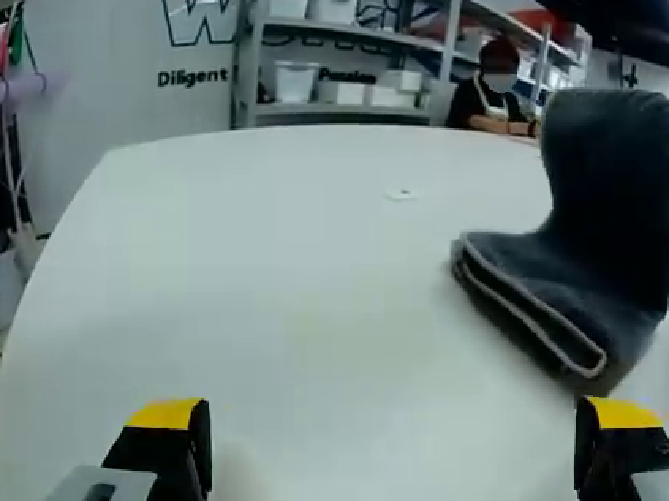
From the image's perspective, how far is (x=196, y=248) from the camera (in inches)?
11.95

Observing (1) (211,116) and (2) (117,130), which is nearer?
(2) (117,130)

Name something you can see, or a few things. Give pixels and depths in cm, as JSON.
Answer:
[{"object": "white worktop", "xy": [274, 307], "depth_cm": 23.8}, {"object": "grey towel", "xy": [590, 258], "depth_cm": 24.8}]

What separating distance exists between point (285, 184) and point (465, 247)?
284mm

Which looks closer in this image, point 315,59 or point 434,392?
point 434,392

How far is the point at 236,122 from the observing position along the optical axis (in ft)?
7.836

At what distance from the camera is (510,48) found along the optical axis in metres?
1.351

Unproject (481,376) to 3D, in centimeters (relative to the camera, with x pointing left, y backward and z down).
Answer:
(-8.8, -18.1, 7.8)

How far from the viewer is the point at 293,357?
195 millimetres

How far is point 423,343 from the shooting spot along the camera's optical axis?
20.9cm

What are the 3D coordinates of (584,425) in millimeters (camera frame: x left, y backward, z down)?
(-81, -77, 60)

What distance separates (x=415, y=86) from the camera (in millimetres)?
2408

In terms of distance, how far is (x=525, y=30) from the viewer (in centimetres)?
265.8

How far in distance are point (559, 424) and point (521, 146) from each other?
1254 mm

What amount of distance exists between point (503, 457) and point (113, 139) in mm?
2676

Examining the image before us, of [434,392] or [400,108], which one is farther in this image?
[400,108]

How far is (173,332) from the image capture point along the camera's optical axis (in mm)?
206

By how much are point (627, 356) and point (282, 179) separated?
470 millimetres
